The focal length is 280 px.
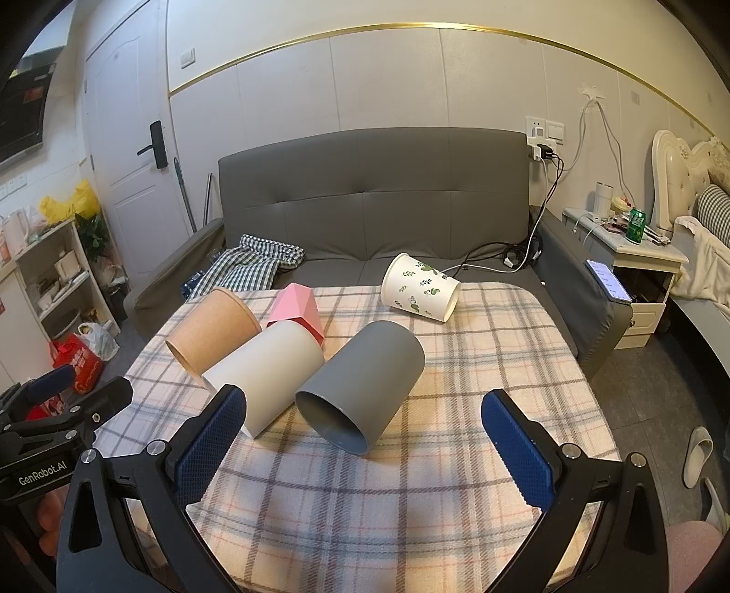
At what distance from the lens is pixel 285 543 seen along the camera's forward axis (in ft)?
0.450

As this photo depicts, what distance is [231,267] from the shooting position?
871mm

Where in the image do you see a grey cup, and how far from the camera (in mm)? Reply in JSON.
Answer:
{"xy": [363, 383], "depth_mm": 189}

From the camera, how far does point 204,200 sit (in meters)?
1.110

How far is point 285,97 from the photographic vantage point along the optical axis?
846 mm

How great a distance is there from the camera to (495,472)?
0.565 feet

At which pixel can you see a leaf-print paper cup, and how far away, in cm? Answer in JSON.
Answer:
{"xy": [420, 287], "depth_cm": 31.9}

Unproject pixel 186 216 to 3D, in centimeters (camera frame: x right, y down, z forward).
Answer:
(-88.6, -40.6, 116.7)

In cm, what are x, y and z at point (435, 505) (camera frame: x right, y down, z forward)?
(5.1, 14.9, 15.9)

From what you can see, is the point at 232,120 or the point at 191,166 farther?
the point at 191,166

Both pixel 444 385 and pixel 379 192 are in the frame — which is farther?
pixel 379 192

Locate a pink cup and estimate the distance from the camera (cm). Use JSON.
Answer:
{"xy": [299, 312], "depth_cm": 27.8}

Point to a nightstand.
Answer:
[641,255]

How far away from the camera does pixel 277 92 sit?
83.6cm

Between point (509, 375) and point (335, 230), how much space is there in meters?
0.810

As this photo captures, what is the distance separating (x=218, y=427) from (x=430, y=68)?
1.098 m

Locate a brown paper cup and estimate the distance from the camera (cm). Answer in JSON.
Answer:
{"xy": [211, 331], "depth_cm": 25.7}

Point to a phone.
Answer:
(609, 280)

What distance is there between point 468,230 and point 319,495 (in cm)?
88.4

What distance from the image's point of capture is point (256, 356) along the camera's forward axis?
0.220 meters

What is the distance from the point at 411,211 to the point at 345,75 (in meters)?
0.565

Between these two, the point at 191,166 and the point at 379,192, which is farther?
the point at 191,166

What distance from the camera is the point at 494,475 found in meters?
0.170
